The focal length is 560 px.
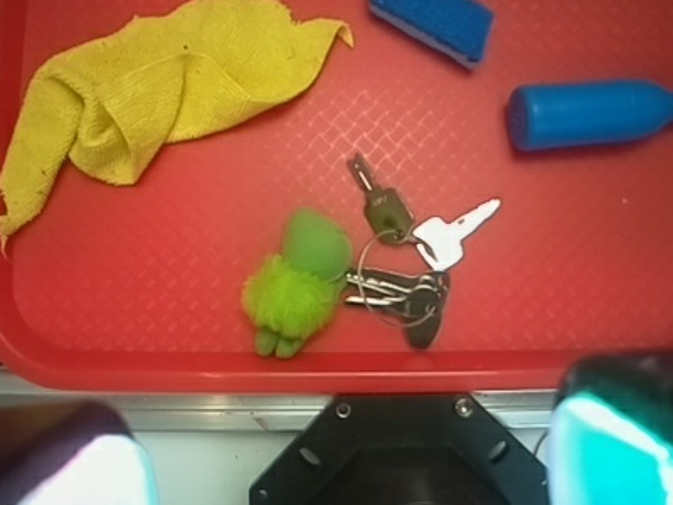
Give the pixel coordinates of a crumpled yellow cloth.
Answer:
(147,91)

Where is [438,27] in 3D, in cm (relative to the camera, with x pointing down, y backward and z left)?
(-12.9, -31.3, -5.8)

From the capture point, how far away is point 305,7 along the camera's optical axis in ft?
1.081

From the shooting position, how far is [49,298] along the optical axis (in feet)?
1.057

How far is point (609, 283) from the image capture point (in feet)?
1.040

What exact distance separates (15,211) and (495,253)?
276mm

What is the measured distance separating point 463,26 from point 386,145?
3.22 inches

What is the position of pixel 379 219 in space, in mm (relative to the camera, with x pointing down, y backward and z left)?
(-19, -317, -24)

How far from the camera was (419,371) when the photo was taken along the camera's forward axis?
0.985 ft

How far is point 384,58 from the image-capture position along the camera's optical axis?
32.7 cm

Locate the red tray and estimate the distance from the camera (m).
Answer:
[638,283], 0.317 m

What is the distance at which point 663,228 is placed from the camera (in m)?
0.319

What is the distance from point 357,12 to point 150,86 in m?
0.129

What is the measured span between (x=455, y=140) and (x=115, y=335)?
0.744 feet

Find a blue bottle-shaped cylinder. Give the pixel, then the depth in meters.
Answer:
(606, 113), 0.296 meters

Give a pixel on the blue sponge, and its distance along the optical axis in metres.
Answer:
[431,9], 0.314 metres

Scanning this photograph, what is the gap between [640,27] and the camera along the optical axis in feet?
1.066

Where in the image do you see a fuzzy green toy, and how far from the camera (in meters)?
(296, 280), 0.296 meters

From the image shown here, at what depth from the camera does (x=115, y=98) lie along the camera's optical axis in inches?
11.87
